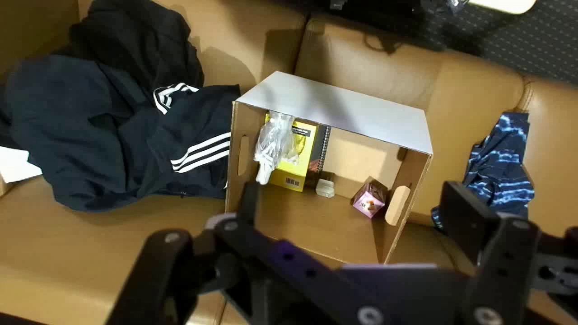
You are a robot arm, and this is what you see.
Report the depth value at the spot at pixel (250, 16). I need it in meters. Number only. 0.789
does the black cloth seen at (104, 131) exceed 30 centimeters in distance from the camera Yes.
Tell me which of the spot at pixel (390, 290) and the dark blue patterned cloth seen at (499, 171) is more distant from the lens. dark blue patterned cloth seen at (499, 171)
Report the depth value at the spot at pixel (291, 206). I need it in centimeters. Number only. 84.4
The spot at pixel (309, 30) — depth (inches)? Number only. 31.1
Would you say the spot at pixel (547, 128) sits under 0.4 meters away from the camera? No.
